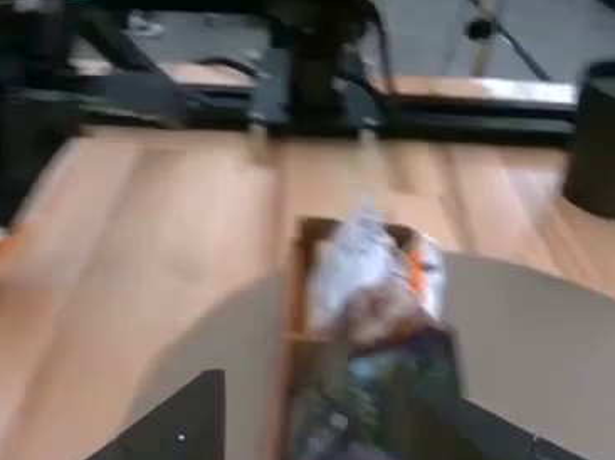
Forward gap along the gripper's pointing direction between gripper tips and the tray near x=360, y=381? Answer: 0.120 metres ahead.
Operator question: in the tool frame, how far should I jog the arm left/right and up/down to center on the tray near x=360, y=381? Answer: Move 0.033 metres right and 0.064 metres down.
